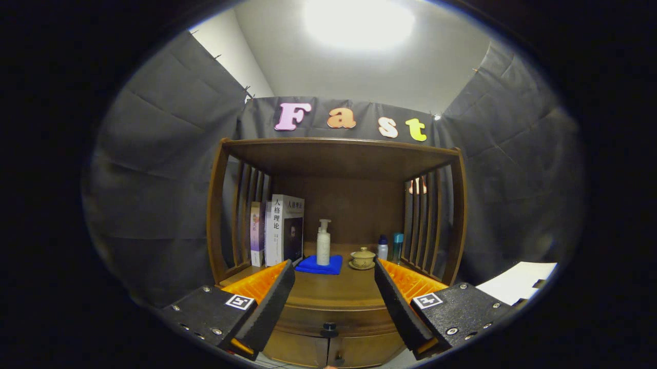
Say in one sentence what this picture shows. A gripper's two jaws point toward a brown cabinet holding books, a white pump bottle on a blue cloth, a lidded cup and some small containers.
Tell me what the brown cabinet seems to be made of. It seems to be made of wood.
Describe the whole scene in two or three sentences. A fisheye view shows an open brown cabinet surrounded by dark sheeting, with colorful letters spelling "Fast" above it and a bright light on the ceiling. Books stand on the left of the cabinet, a white pump bottle sits on a blue cloth in the middle, and a lidded cup and small containers are to the right. Two gripper jaws with orange parts and black-and-white markers reach in from the bottom.
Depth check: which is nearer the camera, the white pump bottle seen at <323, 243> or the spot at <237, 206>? The spot at <237, 206>.
